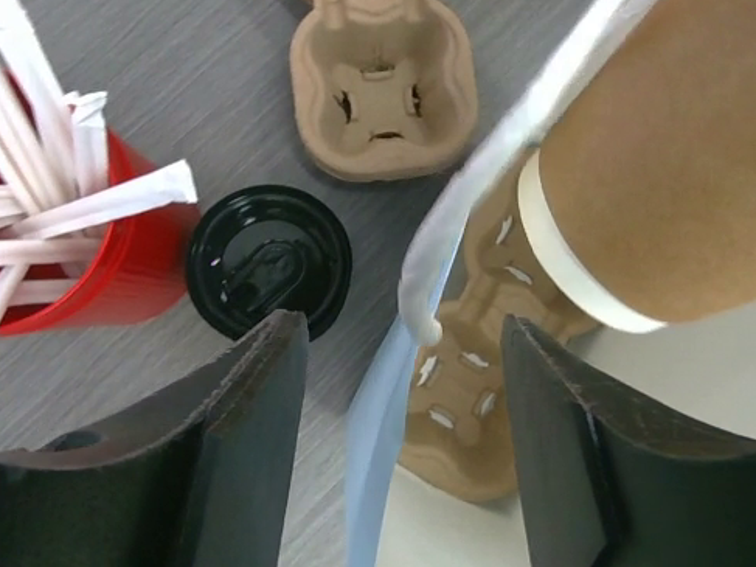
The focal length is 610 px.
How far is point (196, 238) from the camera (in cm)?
32.6
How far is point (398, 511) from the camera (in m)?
0.38
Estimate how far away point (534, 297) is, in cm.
37.7
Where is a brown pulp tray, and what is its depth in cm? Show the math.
Pixel: (381, 59)
Edges: (297, 31), (451, 11)
Span in the image = √((451 − 297)² + (31 − 11)²) = 155 px
Real span ≈ 9.0 cm
Depth = focal length × real span / span in the image = 610 × 9.0 / 155 = 35.4 cm
